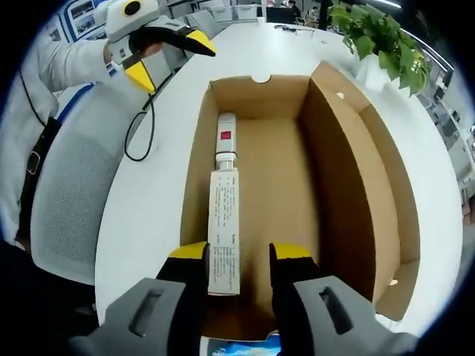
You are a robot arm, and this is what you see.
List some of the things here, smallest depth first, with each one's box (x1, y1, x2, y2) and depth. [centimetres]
1. white rectangular box: [208, 169, 240, 295]; 12.5 cm
2. open cardboard box: [180, 62, 419, 340]; 18.8 cm
3. white bottle: [215, 113, 237, 170]; 20.1 cm

